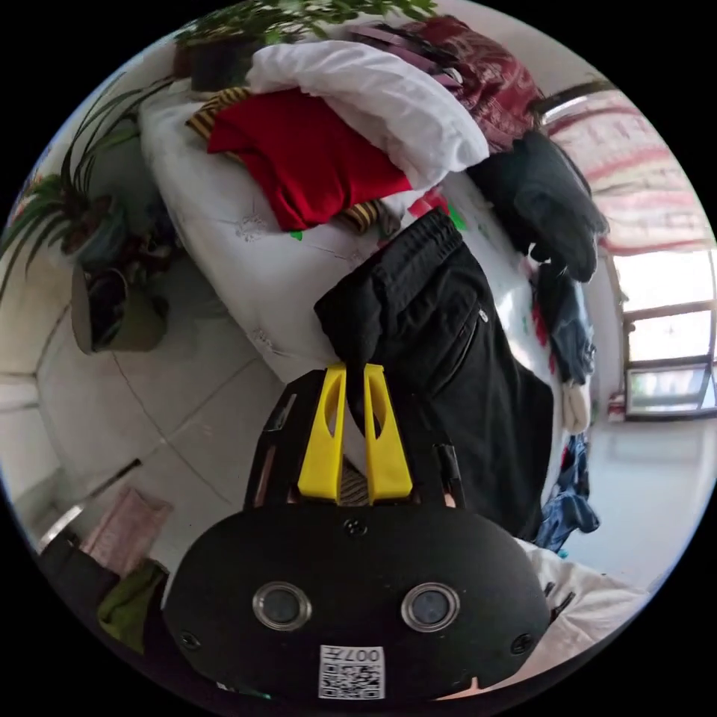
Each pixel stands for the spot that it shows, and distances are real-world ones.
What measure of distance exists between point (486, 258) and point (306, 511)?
0.538 meters

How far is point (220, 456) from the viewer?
2.904ft

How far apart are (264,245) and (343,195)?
100mm

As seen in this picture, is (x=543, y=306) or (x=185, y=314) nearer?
(x=543, y=306)

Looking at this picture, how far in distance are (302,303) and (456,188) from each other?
0.500 m

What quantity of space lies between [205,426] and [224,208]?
1065 mm

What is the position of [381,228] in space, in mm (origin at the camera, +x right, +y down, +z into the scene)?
(29, -191, 260)

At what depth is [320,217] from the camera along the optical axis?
19.4 centimetres

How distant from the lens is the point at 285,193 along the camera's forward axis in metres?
0.165

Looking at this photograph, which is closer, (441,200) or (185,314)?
(441,200)

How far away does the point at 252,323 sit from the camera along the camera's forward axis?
207 millimetres

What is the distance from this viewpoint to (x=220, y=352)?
36.49 inches

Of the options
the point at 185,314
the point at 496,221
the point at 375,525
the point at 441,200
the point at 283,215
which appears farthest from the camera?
the point at 185,314

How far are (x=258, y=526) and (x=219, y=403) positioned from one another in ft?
3.648

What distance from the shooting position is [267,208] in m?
0.188

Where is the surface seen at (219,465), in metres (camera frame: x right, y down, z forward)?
(-0.740, 0.532, 0.877)

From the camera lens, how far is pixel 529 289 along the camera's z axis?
0.513m

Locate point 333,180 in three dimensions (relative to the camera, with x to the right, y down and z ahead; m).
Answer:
(-0.029, -0.193, 0.169)

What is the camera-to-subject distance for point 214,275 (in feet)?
0.640

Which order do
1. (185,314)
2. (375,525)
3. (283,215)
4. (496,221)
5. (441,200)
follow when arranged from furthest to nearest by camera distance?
(185,314) > (496,221) > (441,200) > (283,215) > (375,525)

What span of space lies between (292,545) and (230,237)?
261 mm

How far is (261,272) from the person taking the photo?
0.193m
